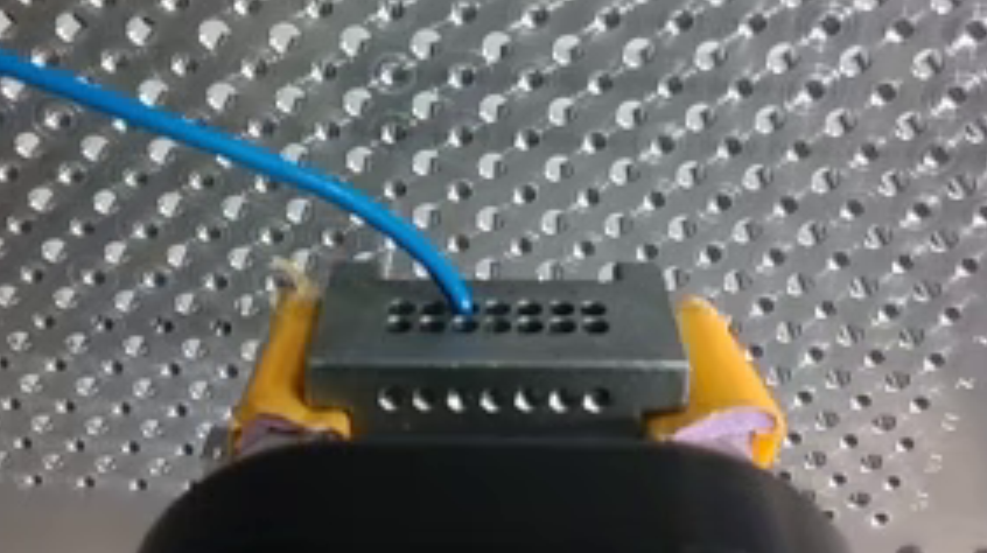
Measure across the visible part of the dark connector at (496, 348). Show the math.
Physical span ≈ 4.1 cm
Edges: (306, 348), (684, 348)
Apparent span = 684 - 306 = 378 px
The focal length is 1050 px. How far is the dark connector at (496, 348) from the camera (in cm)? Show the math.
Distance = focal length × physical span / apparent span = 1050 × 4.1 / 378 = 11.4 cm
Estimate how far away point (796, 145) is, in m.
0.311
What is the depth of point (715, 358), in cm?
12.1
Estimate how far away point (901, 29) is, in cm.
29.0
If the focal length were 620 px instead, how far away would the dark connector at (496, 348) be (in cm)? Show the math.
Distance = focal length × physical span / apparent span = 620 × 4.1 / 378 = 6.7 cm
